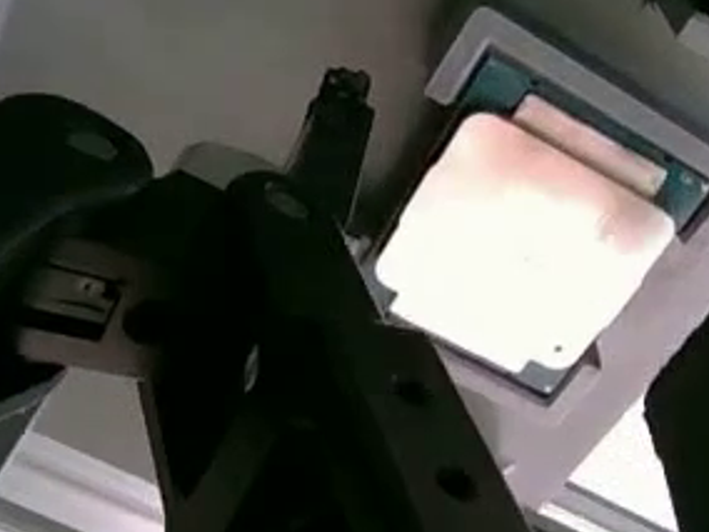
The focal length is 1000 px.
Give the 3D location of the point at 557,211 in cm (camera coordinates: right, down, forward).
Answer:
(3.5, -0.9, 16.8)

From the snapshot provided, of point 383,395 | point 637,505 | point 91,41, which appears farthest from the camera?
point 637,505

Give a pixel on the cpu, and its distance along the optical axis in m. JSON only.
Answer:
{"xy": [528, 241], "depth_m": 0.172}

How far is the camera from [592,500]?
0.229 meters

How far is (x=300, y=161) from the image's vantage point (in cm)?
13.1

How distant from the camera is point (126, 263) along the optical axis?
0.101 metres

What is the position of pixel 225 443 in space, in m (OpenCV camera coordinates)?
(-0.013, 0.018, 0.102)

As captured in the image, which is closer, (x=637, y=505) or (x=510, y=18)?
(x=510, y=18)

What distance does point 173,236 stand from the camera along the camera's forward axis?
0.107 metres

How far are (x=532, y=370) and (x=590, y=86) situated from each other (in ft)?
0.187

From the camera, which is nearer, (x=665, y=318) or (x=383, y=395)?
(x=383, y=395)

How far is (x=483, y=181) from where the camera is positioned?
167 mm

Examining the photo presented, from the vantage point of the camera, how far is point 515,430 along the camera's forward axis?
210 mm

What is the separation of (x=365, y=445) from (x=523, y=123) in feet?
0.311

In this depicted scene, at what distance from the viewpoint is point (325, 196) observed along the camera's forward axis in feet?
0.413

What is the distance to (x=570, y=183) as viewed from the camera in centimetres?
16.6

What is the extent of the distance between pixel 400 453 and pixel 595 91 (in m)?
0.100

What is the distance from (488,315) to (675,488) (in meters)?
0.059
